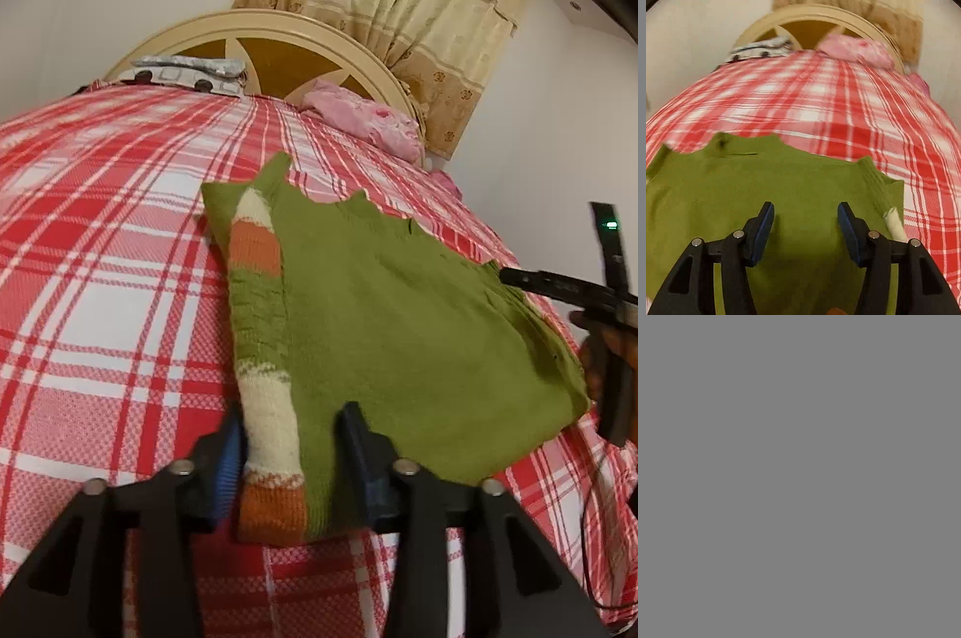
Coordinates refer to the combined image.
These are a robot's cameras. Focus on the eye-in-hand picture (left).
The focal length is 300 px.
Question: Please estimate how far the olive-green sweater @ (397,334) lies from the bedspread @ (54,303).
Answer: 193 mm

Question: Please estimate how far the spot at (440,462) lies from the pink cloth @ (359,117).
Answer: 1303 mm

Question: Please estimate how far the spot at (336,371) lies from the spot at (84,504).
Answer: 115 mm

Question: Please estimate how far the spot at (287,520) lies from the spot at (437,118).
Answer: 1969 mm

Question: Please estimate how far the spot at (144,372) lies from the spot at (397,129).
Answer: 1369 mm

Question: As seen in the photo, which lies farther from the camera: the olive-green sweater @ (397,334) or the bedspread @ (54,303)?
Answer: the olive-green sweater

